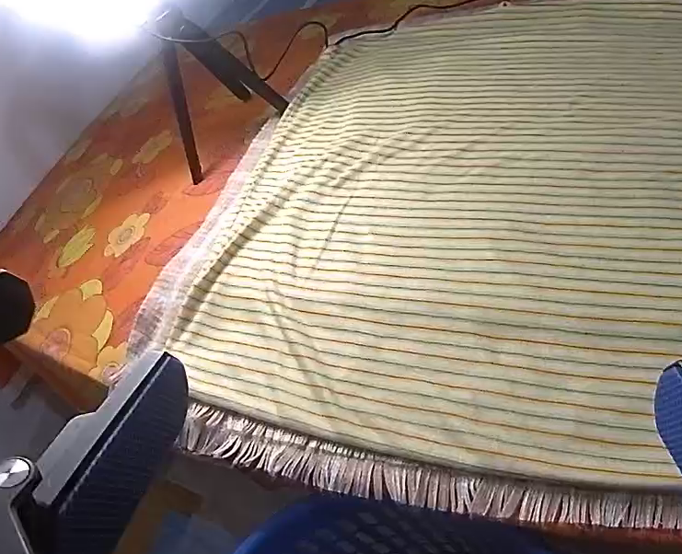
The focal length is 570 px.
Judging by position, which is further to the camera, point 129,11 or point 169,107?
point 169,107

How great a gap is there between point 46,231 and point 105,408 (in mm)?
732

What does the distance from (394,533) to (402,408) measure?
16.0cm

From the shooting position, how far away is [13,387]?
2.771 ft

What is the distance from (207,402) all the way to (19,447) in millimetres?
702

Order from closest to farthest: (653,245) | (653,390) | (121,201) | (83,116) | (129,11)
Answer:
(653,390) < (653,245) < (129,11) < (121,201) < (83,116)

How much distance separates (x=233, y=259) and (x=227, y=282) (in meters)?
0.023

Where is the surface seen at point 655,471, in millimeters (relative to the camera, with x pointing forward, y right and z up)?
(241, 151, -104)

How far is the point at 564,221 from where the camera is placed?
1.180ft

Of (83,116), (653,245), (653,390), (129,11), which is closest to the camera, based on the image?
(653,390)

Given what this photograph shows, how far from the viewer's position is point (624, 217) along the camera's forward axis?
341 mm

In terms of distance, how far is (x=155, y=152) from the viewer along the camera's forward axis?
0.719 metres

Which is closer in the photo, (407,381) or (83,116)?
(407,381)

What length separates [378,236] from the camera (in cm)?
42.4

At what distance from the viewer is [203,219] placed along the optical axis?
1.828ft

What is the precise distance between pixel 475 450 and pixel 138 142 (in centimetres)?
66.1

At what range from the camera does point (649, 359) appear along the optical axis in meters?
0.280

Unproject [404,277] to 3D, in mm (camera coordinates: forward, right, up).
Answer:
(388, 43, -1)

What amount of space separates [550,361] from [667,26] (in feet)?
1.201

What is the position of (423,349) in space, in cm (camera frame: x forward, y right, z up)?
(35.0, 5.1, -4.6)

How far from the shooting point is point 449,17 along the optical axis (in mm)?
591

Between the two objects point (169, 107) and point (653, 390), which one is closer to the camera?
point (653, 390)

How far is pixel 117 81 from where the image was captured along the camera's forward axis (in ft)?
3.233
